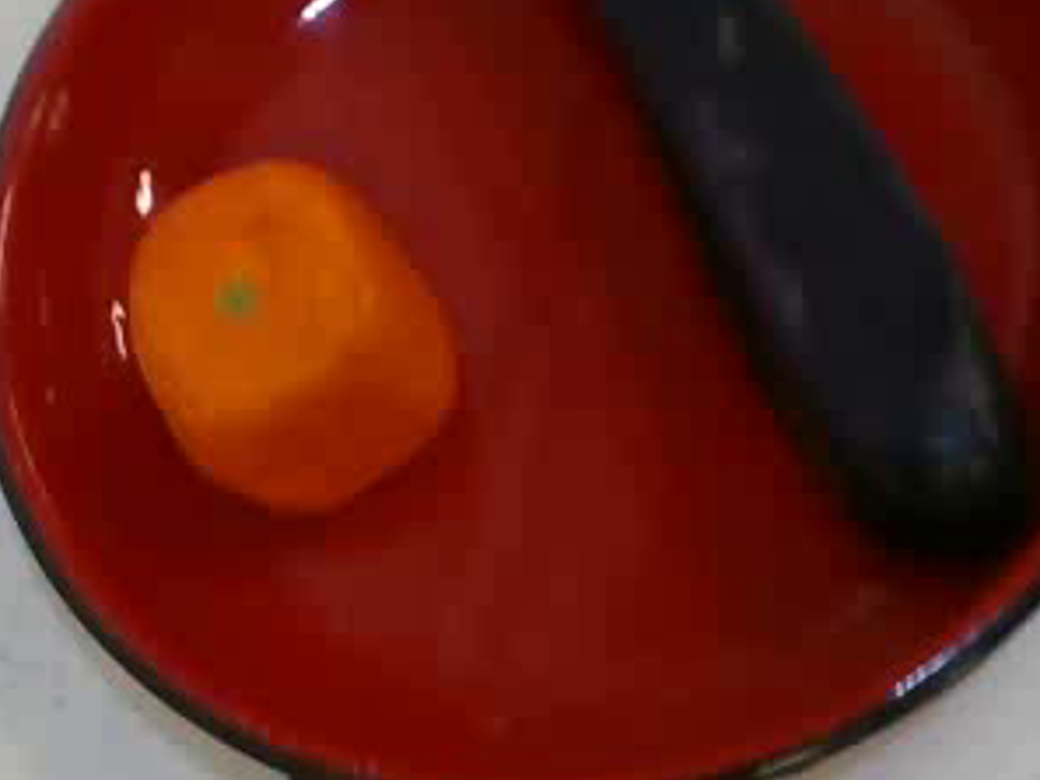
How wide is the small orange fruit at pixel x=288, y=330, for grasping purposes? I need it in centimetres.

The small orange fruit at pixel x=288, y=330: about 5.6 cm.

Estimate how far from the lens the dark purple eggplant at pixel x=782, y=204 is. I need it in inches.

About 15.8 in.

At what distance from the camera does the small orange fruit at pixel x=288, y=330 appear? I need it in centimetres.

I'd say 40.2 cm.

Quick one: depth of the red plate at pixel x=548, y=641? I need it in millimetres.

It's roughly 420 mm from the lens.

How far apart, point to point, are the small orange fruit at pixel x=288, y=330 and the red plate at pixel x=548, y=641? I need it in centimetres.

Roughly 8.1 cm in a straight line.

